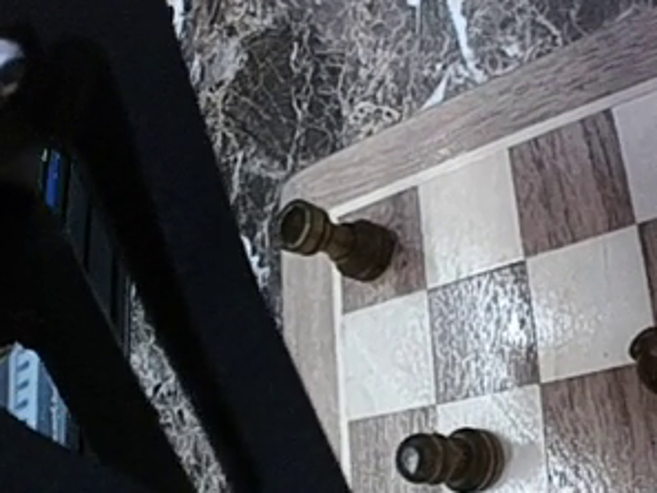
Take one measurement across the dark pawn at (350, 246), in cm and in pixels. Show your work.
Real size: about 3.4 cm
Endpoints: (277, 217), (390, 262)
Apparent size = sqrt((390 - 277)^2 + (262 - 217)^2) = 122 px
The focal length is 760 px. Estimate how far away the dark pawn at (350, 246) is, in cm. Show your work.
Depth = focal length * real size / apparent size = 760 * 3.4 / 122 = 21.2 cm
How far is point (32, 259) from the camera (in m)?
0.117
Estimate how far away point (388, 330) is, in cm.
20.5
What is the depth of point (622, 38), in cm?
16.9
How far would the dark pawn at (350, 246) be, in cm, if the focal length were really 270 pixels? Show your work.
Depth = focal length * real size / apparent size = 270 * 3.4 / 122 = 7.5 cm
